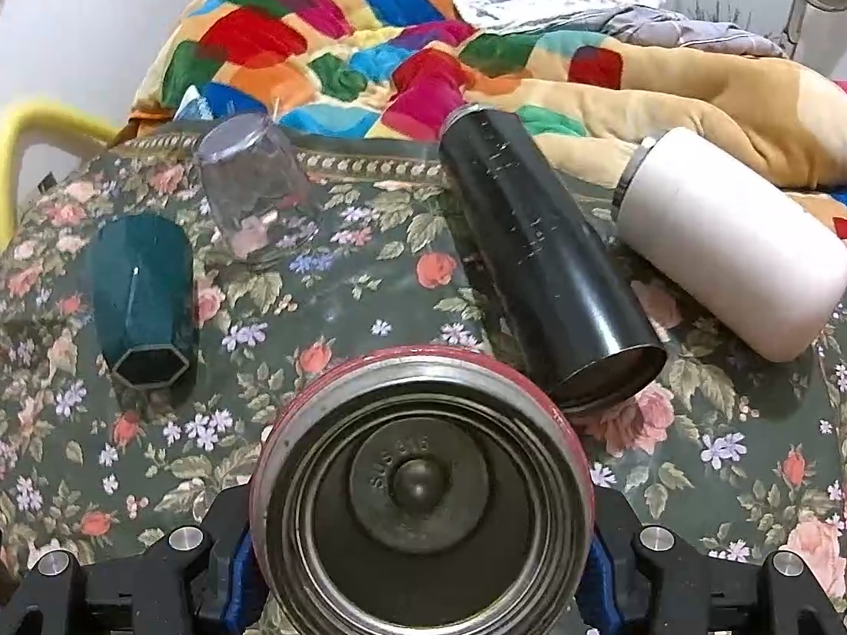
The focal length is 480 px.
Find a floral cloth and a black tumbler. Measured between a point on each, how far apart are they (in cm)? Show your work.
Floral cloth: pixel (743, 452), depth ≈ 19.8 cm
Black tumbler: pixel (589, 344), depth ≈ 18.1 cm
Gap across the image ≈ 11.6 cm
Depth gap = 19.8 − 18.1 = 1.7 cm
Total distance = √(gap across the image² + depth gap²) = √(11.6² + 1.7²) = 11.7 cm
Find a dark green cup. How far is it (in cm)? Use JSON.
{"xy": [141, 268], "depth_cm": 22.9}
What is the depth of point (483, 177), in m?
0.25
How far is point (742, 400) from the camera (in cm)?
21.4
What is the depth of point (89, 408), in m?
0.24
